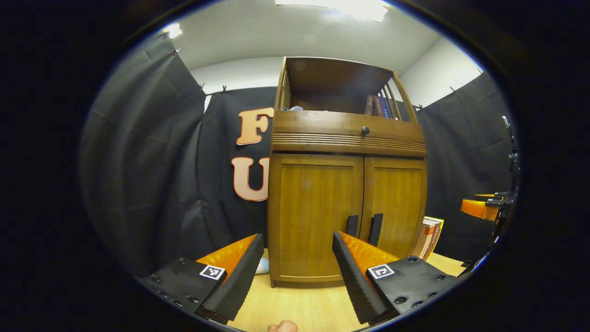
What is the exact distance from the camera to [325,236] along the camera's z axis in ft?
1.304

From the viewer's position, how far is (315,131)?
1.387 ft

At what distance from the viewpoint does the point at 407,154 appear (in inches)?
15.49

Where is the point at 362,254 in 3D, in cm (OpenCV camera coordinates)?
(5.4, 7.8, 9.0)

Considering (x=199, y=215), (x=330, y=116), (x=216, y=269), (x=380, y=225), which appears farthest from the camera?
(x=199, y=215)

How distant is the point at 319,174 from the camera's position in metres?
0.412

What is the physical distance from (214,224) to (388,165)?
1.073m

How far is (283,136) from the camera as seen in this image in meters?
0.425

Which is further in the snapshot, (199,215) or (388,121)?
(199,215)

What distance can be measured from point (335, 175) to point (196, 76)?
1.805m

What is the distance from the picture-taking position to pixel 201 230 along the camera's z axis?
758 millimetres

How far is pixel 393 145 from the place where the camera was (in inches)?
15.83

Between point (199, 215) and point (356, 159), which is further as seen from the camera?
point (199, 215)

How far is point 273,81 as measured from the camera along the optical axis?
108.1 cm

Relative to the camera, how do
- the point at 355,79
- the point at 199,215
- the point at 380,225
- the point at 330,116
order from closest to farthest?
the point at 380,225
the point at 330,116
the point at 355,79
the point at 199,215

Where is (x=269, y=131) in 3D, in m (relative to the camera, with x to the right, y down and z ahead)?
(-0.164, -0.282, 0.942)

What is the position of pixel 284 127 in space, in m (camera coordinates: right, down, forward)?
(-0.030, -0.140, 0.432)

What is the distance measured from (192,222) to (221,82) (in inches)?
54.82

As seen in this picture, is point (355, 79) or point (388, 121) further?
point (355, 79)

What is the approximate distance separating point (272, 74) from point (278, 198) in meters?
1.290

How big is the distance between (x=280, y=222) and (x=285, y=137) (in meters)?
0.285

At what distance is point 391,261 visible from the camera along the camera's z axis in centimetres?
6.8

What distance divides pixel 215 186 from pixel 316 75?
1.022 metres
